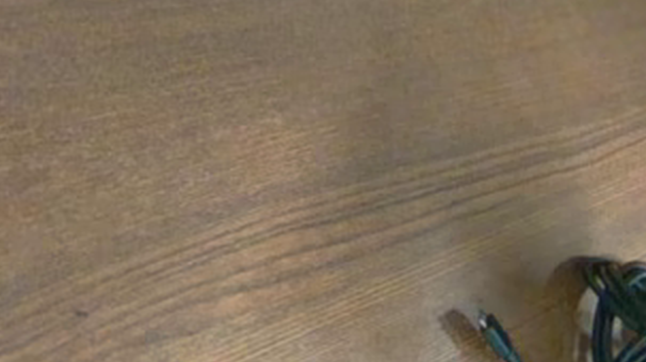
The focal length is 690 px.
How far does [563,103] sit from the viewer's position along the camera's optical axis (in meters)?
0.49

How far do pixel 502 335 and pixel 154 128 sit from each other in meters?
0.21

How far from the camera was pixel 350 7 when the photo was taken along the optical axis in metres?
0.42

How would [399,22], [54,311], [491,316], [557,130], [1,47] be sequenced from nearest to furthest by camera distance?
[54,311]
[1,47]
[491,316]
[399,22]
[557,130]

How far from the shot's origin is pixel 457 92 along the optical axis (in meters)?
0.44

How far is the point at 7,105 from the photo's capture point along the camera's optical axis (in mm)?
303

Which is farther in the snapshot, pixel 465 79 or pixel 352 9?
pixel 465 79

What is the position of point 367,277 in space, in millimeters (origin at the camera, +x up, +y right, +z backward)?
(-50, 23, -363)

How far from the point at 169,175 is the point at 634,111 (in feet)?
1.21

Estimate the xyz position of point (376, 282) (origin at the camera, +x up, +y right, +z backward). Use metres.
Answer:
(-0.053, 0.028, -0.364)

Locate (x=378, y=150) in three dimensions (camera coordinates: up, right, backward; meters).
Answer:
(0.018, 0.031, -0.393)

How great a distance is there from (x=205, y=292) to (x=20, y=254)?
0.08 m

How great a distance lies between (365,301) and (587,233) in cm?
18.2

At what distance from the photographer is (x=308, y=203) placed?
1.183 feet

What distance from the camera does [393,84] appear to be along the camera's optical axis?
1.363 ft

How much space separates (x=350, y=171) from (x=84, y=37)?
0.502 feet

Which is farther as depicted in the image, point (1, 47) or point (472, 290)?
point (472, 290)

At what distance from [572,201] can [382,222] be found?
155 millimetres

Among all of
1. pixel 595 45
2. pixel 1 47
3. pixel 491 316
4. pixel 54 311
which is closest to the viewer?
pixel 54 311

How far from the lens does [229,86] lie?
360 millimetres

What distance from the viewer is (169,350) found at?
30.2 cm

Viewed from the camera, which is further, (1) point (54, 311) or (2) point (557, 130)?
(2) point (557, 130)

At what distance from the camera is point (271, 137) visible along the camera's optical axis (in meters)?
0.36
